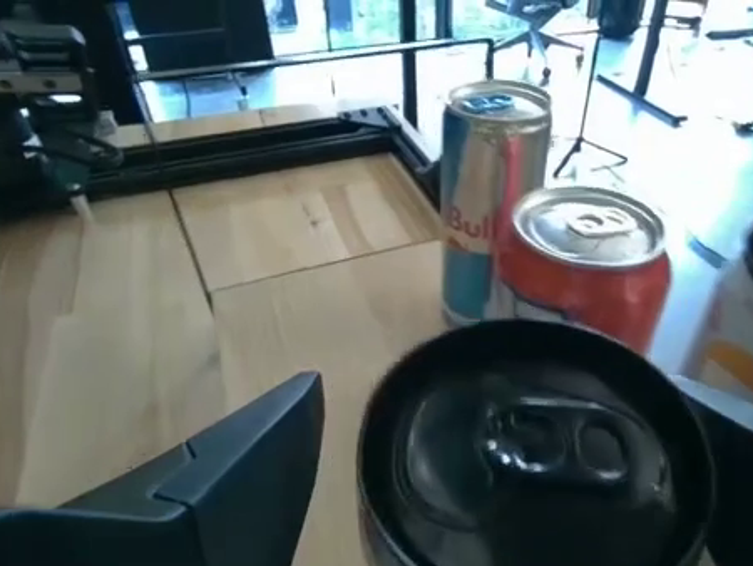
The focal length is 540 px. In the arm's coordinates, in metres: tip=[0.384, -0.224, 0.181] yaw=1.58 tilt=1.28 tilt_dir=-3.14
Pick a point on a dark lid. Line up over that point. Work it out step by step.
Dark lid: at (537, 451)
Where the gripper would land: (502, 395)
Error right in the picture ≈ 0.003 m
Error up in the picture ≈ -0.021 m
Picture right, in the arm's axes = (cos(yaw), sin(yaw)) = (cos(1.58), sin(1.58)) = (-0.009, 1.000)
Picture up, in the arm's axes = (-sin(yaw), cos(yaw)) = (-1.000, -0.009)
Move = error right × picture right + error up × picture up = 0.003 × (-0.009, 1.000) + (-0.021) × (-1.000, -0.009) = (0.021, 0.003) m
Target = tip + move = (0.384, -0.224) + (0.021, 0.003) = (0.405, -0.221) m
Distance to move = √(0.021² + 0.003²) = 0.021 m
Lined up to begin with (within 0.02 m)? 0.021 ≥ 0.02, so no
